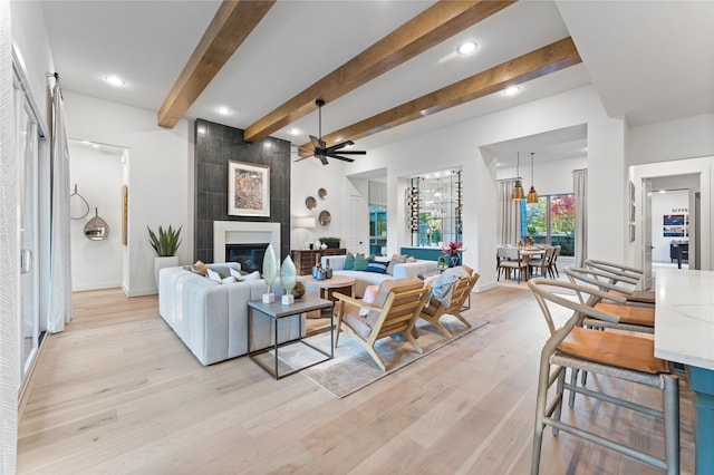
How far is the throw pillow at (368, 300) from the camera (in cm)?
286.1
